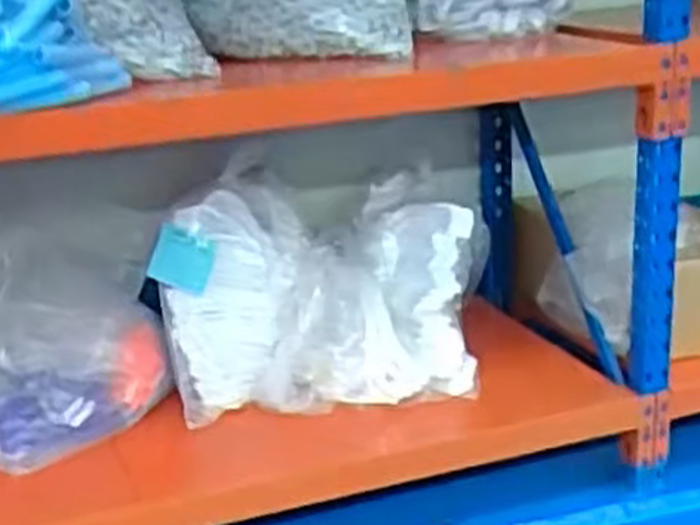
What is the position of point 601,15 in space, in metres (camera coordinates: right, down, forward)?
(0.481, -0.473, 2.125)

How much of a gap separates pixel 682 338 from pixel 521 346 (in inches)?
12.19

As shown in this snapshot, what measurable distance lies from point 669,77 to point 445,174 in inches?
23.38

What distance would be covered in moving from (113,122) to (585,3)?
1202 millimetres

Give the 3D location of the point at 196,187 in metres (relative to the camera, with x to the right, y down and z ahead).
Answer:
(-0.259, -0.126, 1.844)

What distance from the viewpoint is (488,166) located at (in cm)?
216.4

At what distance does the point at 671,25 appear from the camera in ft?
6.134

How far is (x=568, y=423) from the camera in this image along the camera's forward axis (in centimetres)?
178.4

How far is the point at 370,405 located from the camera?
184.9cm

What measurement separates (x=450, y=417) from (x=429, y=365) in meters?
0.095

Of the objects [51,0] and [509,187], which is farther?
[509,187]

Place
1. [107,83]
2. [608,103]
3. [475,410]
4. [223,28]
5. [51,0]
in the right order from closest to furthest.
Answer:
[51,0] < [107,83] < [223,28] < [475,410] < [608,103]

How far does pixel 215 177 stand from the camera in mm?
1843

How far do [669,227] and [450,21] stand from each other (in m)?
0.509

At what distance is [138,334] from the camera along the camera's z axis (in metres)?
1.821

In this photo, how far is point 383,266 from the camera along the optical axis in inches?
77.38

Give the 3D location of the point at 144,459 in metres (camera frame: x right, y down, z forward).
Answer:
(-0.325, 0.311, 1.717)

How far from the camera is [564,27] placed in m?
1.878

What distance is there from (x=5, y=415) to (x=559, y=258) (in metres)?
0.984

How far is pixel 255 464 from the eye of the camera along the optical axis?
5.732ft

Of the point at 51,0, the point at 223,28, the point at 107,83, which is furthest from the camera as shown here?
the point at 223,28

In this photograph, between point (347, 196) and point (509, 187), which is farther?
point (509, 187)

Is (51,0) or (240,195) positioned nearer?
(51,0)
